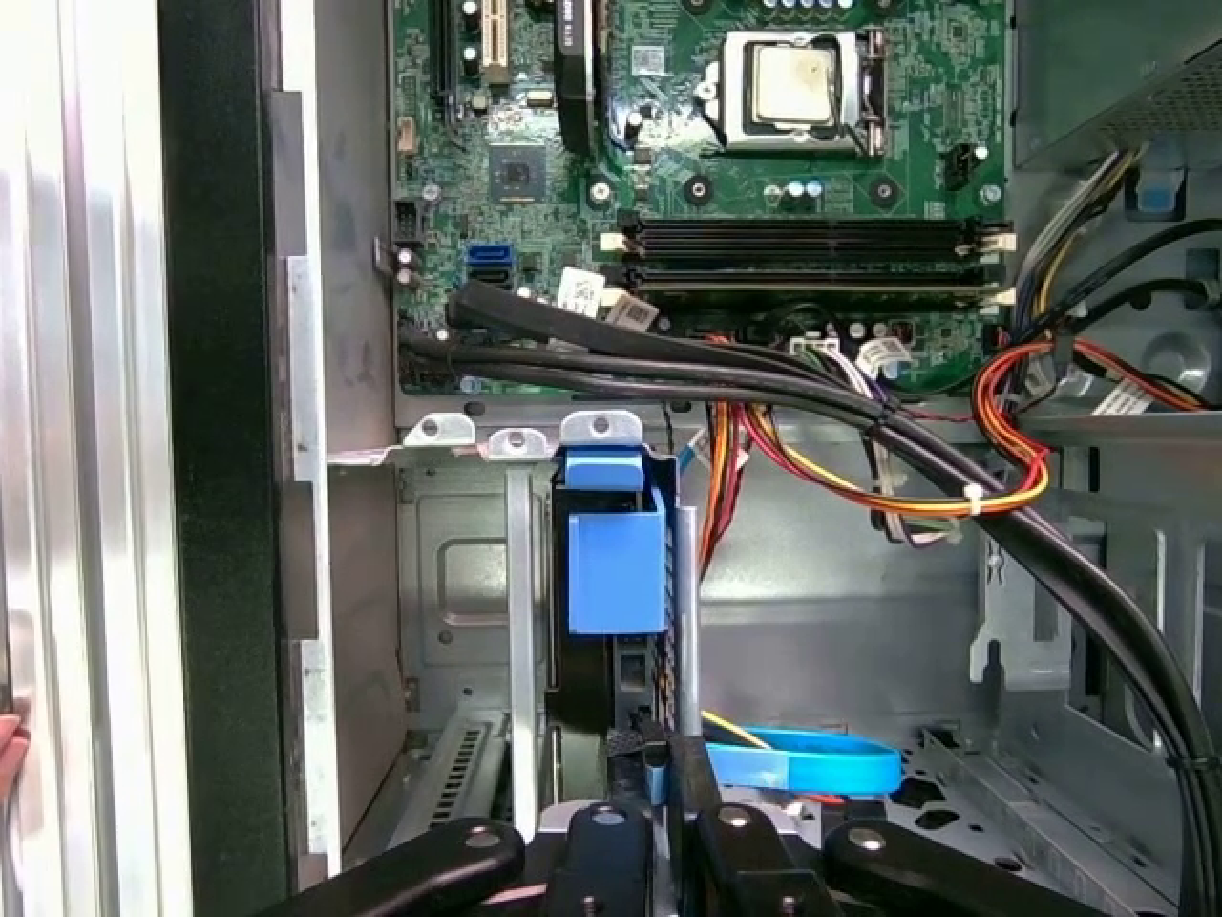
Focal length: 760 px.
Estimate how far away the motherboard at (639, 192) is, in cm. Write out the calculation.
True size ≈ 24.3 cm
Opposite edges: (394, 192), (1005, 192)
Size in pixels = 1005 − 394 = 611 px
Distance from the camera = focal length × true size ÷ size in pixels = 760 × 24.3 ÷ 611 = 30.2 cm
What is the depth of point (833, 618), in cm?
32.3
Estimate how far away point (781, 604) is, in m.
0.322
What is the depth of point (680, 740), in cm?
14.2
